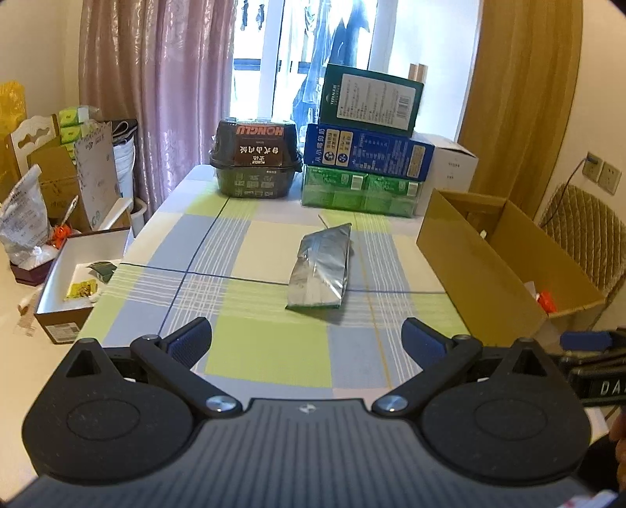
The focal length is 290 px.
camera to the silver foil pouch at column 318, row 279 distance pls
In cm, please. about 40.6 cm
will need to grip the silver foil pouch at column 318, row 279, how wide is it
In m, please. about 0.078 m
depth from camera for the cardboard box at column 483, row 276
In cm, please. about 36.6 cm
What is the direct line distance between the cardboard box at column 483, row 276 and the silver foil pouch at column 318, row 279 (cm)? about 24.2 cm
